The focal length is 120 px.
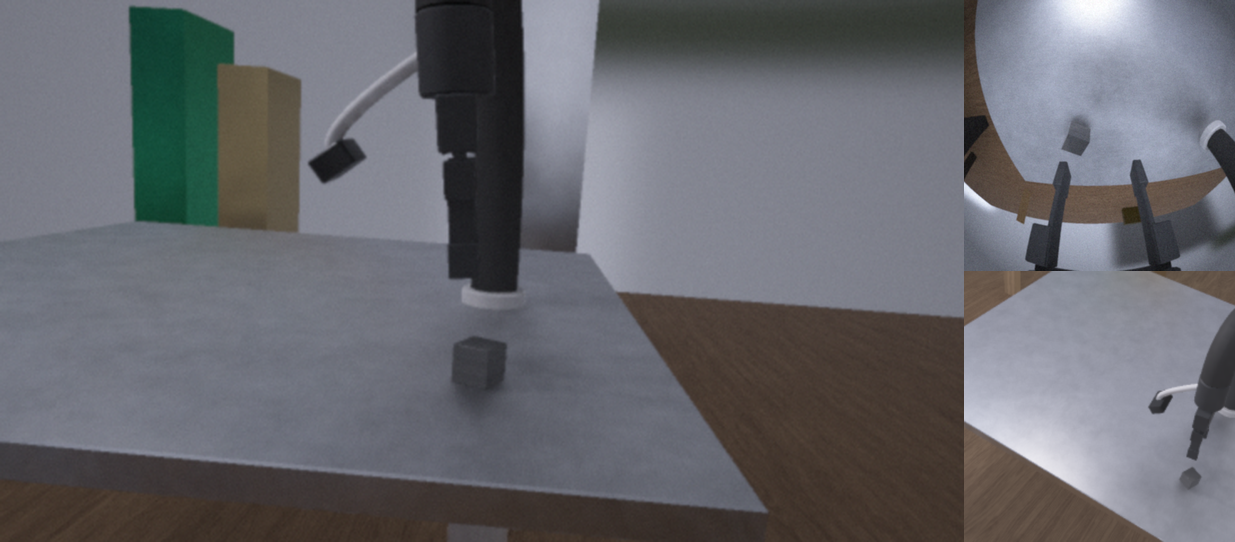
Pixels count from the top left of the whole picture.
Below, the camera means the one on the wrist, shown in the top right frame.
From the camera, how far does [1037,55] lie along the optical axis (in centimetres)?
13.4

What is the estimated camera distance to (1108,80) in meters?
0.165

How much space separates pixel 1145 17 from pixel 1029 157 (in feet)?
1.126

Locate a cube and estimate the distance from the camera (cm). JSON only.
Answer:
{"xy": [1076, 139], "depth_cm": 18.3}

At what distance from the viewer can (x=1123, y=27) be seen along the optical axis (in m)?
0.117

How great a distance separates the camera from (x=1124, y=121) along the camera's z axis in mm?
208

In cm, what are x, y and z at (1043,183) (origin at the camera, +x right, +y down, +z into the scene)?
(-89.6, 76.3, 174.2)

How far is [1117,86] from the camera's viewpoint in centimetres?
17.0

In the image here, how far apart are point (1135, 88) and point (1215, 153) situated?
0.794ft

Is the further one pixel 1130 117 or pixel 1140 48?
pixel 1130 117

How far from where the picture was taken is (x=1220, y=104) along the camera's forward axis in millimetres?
182

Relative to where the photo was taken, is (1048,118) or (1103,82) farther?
(1048,118)

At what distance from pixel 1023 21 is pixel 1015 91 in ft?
0.369

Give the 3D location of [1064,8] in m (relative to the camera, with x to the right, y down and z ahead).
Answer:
(-0.047, -0.162, 0.096)

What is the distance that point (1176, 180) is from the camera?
74.94 inches

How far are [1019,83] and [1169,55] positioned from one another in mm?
232

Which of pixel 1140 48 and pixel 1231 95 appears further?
pixel 1231 95

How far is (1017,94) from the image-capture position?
16.6 cm
